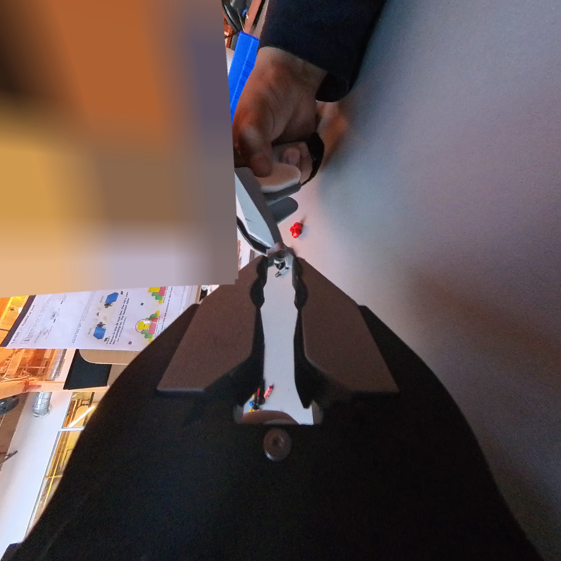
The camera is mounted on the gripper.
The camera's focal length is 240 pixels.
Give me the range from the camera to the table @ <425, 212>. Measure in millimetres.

Roughly 131 mm from the viewpoint.

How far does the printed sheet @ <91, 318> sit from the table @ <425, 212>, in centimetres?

They're about 64.9 cm apart.

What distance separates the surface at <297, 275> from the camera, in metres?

0.116 m or so.

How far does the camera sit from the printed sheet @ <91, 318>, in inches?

Its depth is about 20.6 in.

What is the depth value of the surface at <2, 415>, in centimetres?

Estimated at 460.7 cm.

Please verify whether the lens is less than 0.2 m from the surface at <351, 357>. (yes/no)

yes

